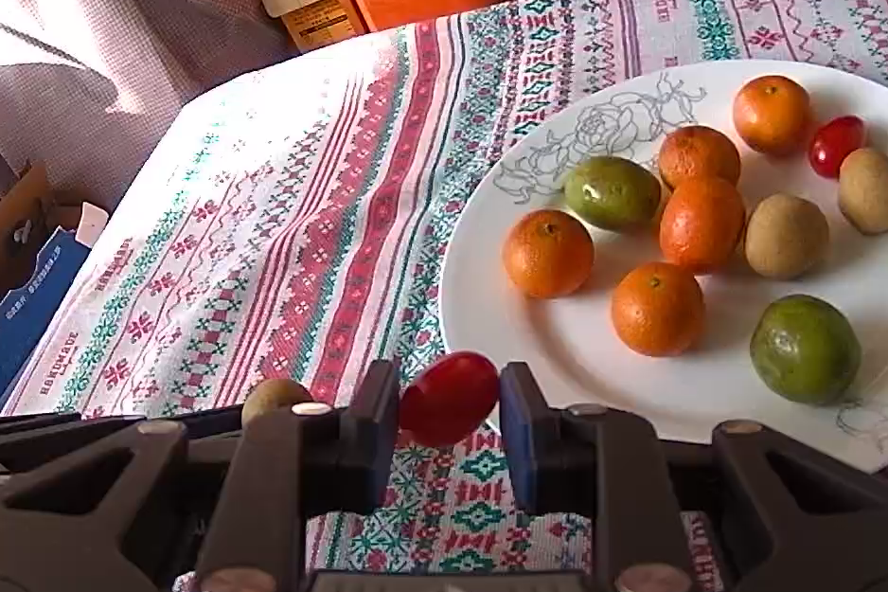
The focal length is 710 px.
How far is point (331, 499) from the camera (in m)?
0.093
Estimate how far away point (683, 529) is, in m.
0.066
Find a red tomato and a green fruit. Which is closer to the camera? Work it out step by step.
Red tomato: at (452, 398), depth ~ 13.5 cm
Green fruit: at (804, 347), depth ~ 16.8 cm
Depths: 13.5 < 16.8
Closer to the camera: red tomato
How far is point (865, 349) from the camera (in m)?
0.182
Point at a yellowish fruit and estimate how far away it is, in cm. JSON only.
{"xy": [788, 227], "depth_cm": 20.2}
